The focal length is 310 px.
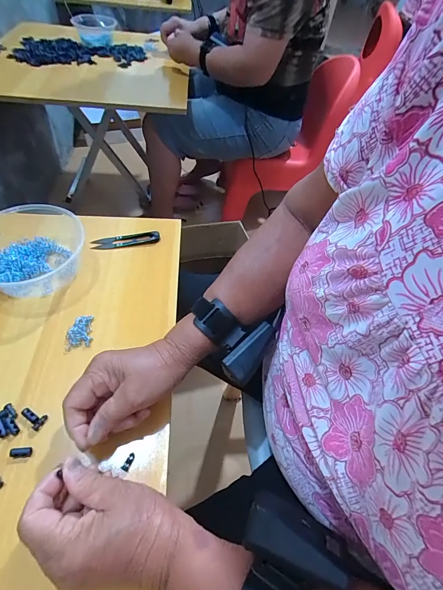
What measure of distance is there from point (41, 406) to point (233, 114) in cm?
91.1

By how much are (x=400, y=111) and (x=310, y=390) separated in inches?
8.10

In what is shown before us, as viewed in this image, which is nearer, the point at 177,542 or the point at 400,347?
the point at 400,347

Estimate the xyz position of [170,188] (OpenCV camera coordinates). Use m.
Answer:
(-0.209, -0.435, 1.267)

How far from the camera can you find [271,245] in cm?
32.8

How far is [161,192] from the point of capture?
1269 millimetres

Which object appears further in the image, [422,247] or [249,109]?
[249,109]

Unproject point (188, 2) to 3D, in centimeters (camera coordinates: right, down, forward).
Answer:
(-16.4, -146.7, 156.3)

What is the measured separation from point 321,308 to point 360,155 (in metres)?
0.12

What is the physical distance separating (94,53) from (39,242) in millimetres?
826

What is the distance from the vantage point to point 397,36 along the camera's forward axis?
1.70 m

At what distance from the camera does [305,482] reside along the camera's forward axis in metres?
0.29

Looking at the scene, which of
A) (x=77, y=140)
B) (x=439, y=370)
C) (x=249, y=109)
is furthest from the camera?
(x=77, y=140)

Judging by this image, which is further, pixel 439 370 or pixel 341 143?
pixel 341 143

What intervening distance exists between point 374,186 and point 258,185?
0.95 m

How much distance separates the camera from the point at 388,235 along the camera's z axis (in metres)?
0.19

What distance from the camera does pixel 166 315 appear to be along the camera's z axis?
1.404ft

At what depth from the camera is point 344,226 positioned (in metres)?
0.24

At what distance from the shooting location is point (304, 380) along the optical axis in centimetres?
26.3

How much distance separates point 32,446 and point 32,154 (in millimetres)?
1208

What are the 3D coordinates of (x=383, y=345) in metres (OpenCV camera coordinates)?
(0.104, 0.032, 0.201)

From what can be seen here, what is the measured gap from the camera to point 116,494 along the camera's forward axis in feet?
0.81

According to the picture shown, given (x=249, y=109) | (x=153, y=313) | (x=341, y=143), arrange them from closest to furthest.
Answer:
(x=341, y=143)
(x=153, y=313)
(x=249, y=109)
